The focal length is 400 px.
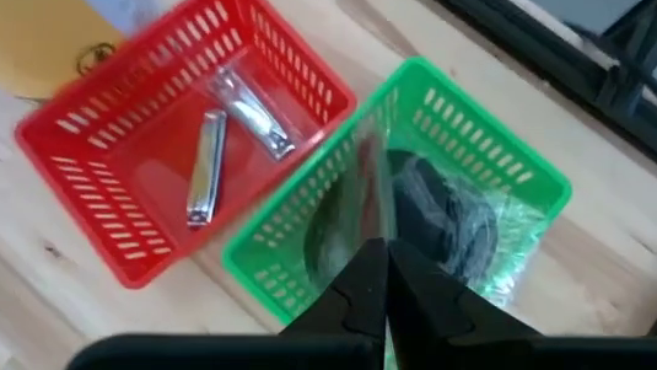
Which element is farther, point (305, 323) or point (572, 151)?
point (572, 151)

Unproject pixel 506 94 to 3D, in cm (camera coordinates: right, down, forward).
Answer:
(12.3, -6.3, 26.9)

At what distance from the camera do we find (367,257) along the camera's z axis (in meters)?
0.091

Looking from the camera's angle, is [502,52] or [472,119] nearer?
[472,119]

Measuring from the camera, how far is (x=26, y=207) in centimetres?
27.1

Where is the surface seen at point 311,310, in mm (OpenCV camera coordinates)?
(-3, 21, 67)

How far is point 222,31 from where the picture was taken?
10.15 inches

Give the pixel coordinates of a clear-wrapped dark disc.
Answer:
(420, 204)

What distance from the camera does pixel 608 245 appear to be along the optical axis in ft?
0.810

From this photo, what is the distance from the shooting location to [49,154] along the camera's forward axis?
227 mm

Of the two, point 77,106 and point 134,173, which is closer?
point 77,106

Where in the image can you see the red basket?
[101, 122]

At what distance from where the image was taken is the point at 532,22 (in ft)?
0.836

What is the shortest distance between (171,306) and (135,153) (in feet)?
0.339

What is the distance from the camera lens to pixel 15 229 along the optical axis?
26.9 centimetres

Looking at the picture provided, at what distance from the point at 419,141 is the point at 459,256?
0.318ft

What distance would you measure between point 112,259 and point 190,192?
0.065m

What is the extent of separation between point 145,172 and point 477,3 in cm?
24.9

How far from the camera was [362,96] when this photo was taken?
0.274 m
